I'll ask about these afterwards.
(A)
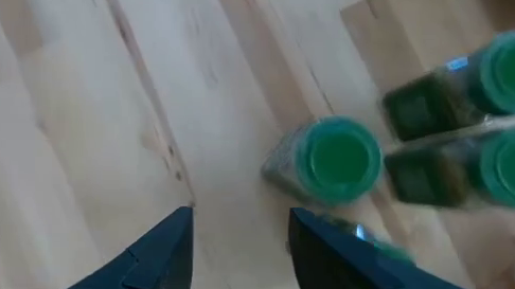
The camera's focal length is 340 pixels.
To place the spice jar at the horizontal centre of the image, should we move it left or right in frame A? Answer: left
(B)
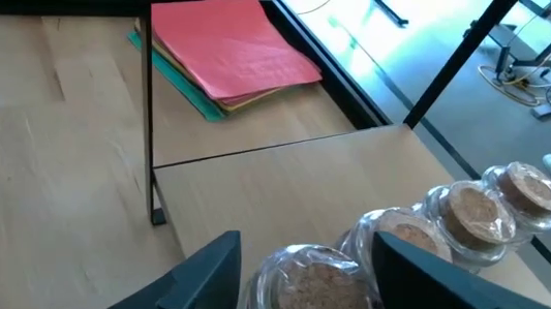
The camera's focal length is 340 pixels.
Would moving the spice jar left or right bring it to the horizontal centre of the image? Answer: left
